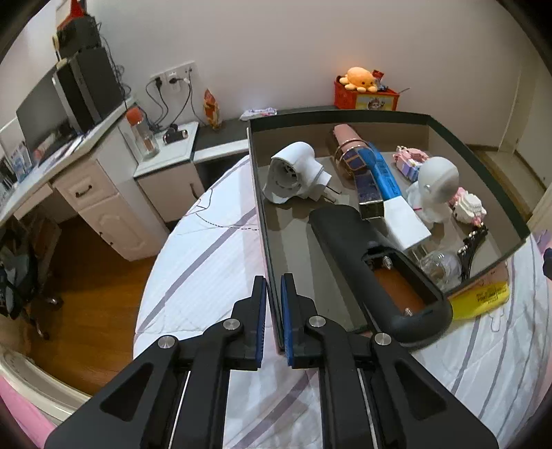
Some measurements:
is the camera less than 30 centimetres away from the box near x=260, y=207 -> Yes.
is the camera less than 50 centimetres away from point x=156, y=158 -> No.
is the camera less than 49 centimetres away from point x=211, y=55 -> No.
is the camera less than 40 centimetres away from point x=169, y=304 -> Yes.
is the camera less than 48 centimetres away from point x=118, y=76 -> No.
